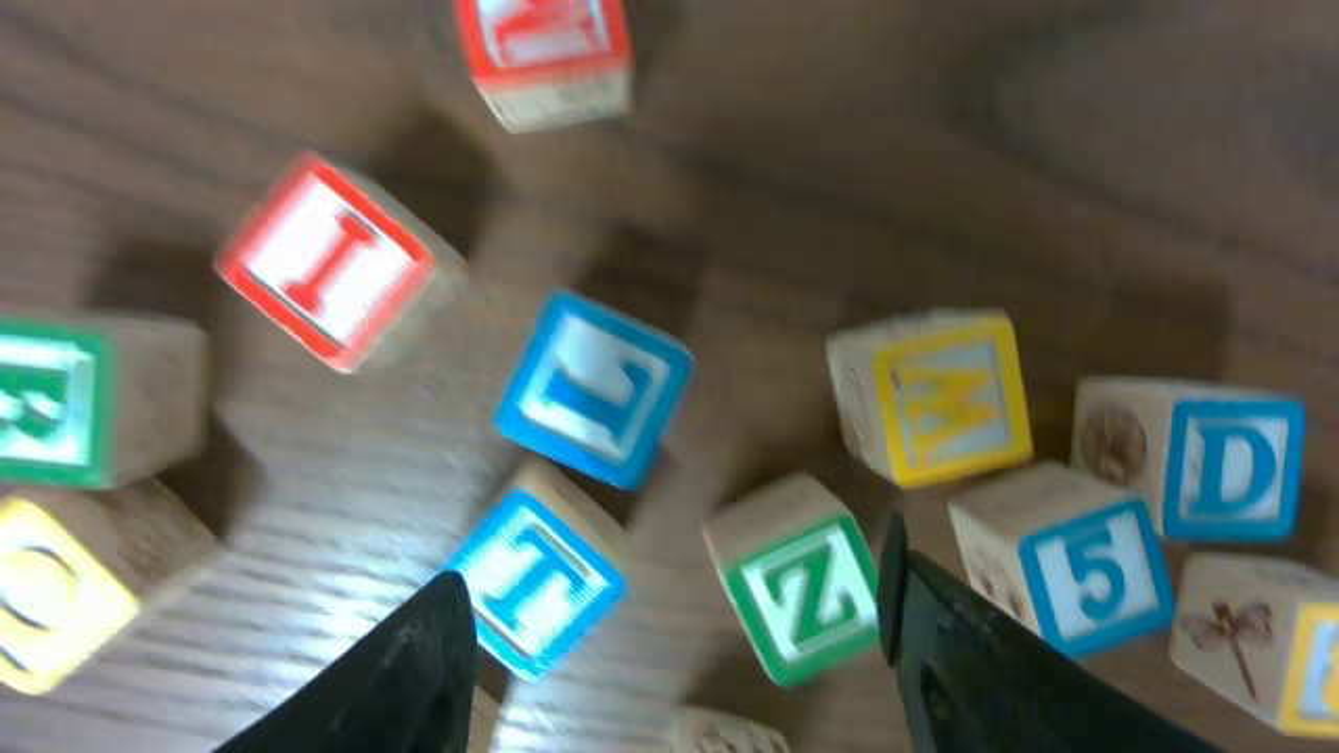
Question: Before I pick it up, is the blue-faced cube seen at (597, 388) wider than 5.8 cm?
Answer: no

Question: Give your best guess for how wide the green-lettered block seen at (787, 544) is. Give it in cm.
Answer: 3.0 cm

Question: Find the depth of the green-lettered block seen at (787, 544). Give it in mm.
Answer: 140 mm

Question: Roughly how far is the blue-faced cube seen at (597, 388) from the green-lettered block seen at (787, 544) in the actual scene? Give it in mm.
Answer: 51 mm

